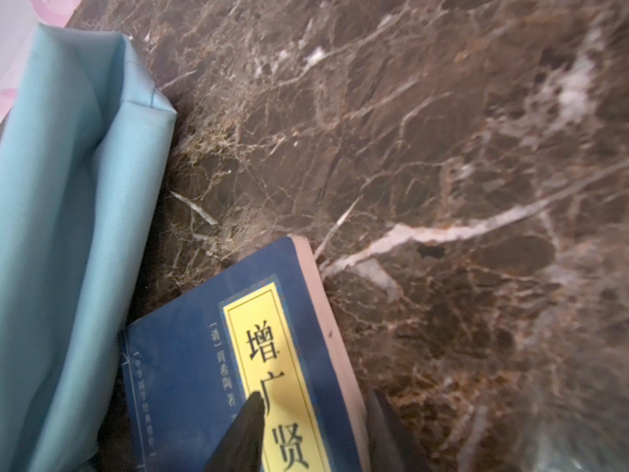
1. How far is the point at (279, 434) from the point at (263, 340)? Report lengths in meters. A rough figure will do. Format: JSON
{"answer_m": 0.03}
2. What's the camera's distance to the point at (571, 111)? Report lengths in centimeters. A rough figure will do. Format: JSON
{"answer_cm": 8}
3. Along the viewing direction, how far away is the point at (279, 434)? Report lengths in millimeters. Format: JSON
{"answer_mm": 99}
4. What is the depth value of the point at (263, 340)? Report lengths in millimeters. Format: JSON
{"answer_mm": 106}
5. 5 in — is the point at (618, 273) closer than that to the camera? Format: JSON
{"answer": true}
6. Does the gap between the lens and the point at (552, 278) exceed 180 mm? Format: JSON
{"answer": false}
